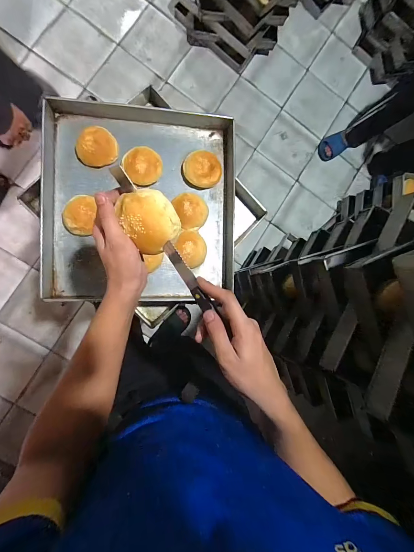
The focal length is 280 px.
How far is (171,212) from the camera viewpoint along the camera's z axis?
36.1 centimetres

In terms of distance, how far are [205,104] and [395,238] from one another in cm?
147.1

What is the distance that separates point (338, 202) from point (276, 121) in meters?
0.618

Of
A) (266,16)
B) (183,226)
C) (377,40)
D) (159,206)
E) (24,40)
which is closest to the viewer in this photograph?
(159,206)

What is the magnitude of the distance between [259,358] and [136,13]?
2030mm

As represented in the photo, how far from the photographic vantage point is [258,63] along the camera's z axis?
1.652 meters

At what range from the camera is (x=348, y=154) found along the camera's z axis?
1788 mm

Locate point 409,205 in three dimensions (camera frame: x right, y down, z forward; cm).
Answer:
(43.9, -15.3, 60.2)

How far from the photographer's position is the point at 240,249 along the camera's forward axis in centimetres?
160.3

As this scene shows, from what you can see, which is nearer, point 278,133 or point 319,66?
point 278,133

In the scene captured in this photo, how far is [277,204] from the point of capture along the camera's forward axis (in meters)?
1.754

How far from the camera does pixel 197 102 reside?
1.635 meters

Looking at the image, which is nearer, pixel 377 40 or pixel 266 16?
pixel 266 16

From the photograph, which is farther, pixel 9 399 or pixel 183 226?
pixel 9 399

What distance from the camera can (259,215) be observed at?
2.603ft

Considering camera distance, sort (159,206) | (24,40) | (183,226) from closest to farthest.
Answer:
(159,206)
(183,226)
(24,40)

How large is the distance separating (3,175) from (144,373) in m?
1.319

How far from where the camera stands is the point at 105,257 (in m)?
0.361

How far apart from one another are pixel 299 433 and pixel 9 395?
5.462ft

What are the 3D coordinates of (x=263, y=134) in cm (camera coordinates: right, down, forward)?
(35.8, -89.5, 175.2)

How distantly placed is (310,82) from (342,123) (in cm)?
32.2

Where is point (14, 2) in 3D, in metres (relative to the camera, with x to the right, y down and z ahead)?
(-1.007, -1.429, 1.449)

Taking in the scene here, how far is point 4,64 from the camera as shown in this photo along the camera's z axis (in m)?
0.724
